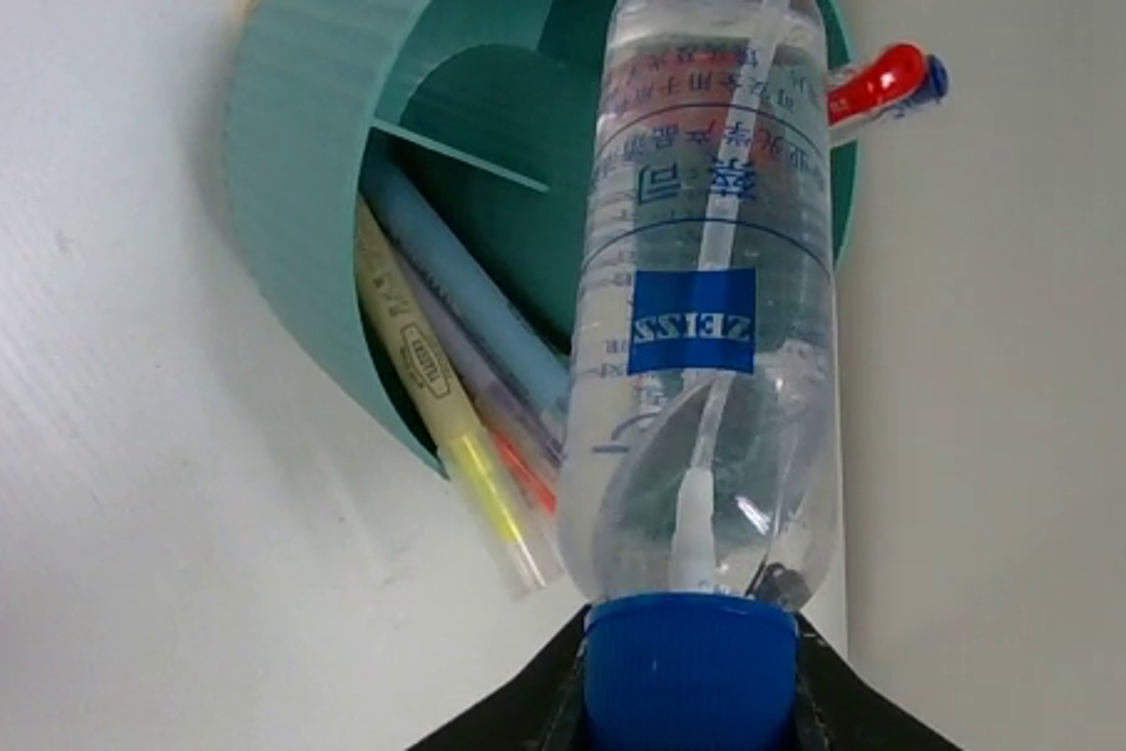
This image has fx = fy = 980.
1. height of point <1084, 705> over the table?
Roughly 14.1 centimetres.
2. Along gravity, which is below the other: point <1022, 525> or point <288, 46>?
Point <288, 46>.
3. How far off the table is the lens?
Roughly 26.6 centimetres.
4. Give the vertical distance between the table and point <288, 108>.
Roughly 6.0 centimetres.
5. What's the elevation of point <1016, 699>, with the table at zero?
Roughly 10.6 centimetres.
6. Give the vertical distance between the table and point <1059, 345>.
Roughly 10.2 centimetres.
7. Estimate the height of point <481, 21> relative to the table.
Roughly 2.6 centimetres.
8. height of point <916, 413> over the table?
Roughly 3.5 centimetres.
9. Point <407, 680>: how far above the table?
Roughly 0.0 centimetres.
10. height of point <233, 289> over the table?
Roughly 0.0 centimetres.
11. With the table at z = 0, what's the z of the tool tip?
Roughly 18.1 centimetres.
